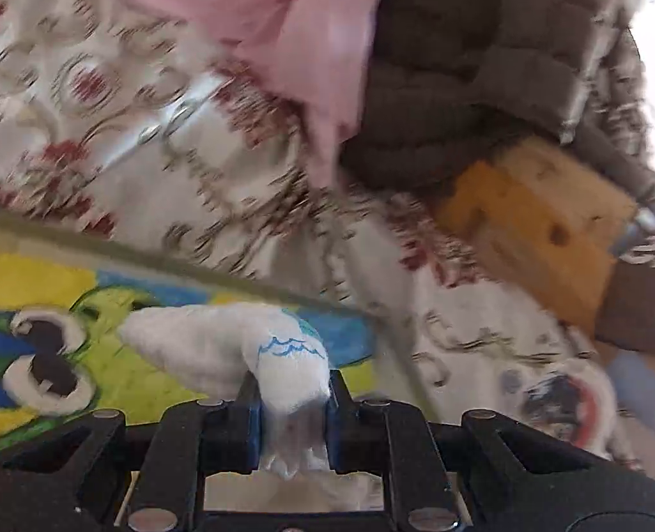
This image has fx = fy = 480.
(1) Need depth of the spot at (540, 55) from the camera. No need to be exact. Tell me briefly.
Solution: From where the picture was taken, the spot at (540, 55) is about 493 millimeters away.
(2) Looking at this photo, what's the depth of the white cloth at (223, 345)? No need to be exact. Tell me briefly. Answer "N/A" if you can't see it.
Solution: The range from the camera to the white cloth at (223, 345) is 148 millimeters.
